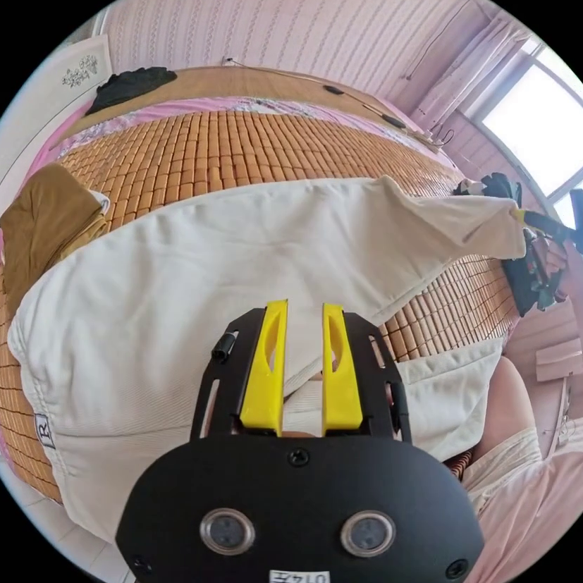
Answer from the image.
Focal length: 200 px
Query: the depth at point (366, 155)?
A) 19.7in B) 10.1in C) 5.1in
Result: A
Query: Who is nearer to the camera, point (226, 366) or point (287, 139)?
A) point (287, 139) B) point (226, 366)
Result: B
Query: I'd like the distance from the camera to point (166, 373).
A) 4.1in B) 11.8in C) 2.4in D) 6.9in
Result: D
